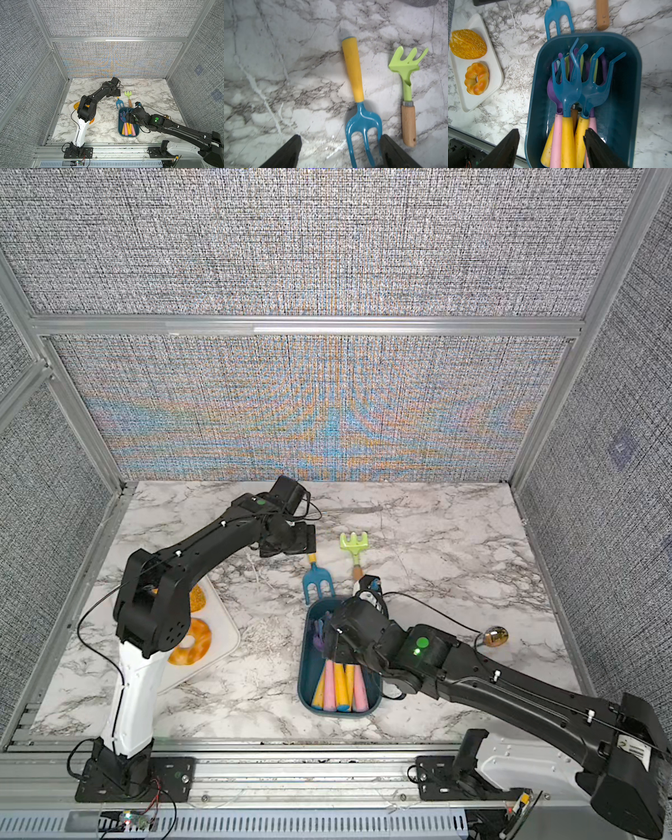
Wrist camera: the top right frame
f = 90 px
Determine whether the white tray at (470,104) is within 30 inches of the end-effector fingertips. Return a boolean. true
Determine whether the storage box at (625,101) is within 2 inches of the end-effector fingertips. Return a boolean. false
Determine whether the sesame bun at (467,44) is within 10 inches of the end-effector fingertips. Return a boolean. false
